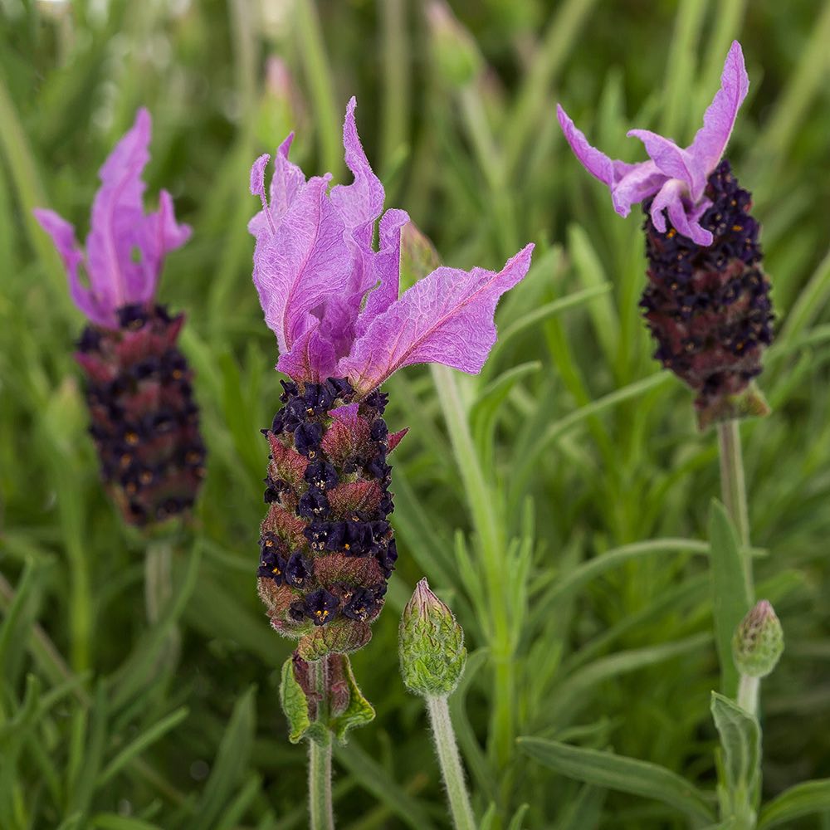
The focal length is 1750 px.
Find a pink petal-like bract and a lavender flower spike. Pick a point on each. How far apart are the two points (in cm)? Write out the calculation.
Pink petal-like bract: at (118, 234), depth ≈ 19.9 cm
Lavender flower spike: at (344, 384), depth ≈ 14.7 cm
Difference across the image ≈ 3.3 cm
Depth difference = 19.9 - 14.7 = 5.2 cm
Total distance = √(difference across the image² + depth difference²) = √(3.3² + 5.2²) = 6.2 cm
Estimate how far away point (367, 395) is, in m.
0.149
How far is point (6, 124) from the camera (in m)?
0.221
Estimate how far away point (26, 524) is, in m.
0.240
